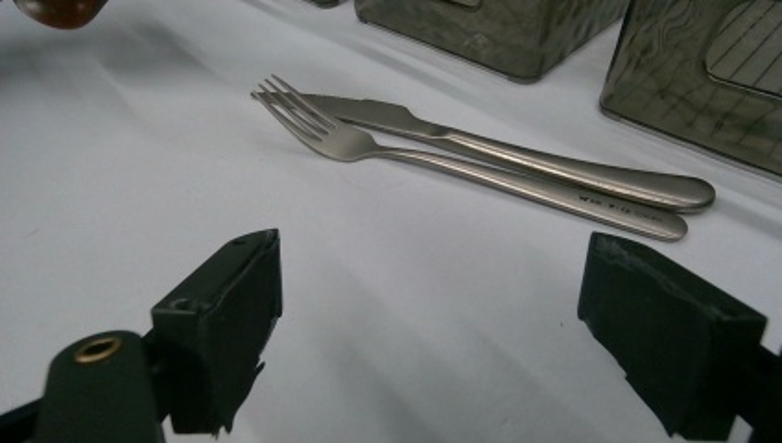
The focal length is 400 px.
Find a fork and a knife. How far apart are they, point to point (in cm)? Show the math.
Fork: pixel (338, 141), depth ≈ 19.8 cm
Knife: pixel (666, 191), depth ≈ 15.2 cm
Offset across the image ≈ 13.4 cm
Depth offset = 19.8 - 15.2 = 4.6 cm
Total distance = √(offset across the image² + depth offset²) = √(13.4² + 4.6²) = 14.2 cm
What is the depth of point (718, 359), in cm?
6.0
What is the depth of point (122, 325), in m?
0.146
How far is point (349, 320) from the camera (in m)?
0.138
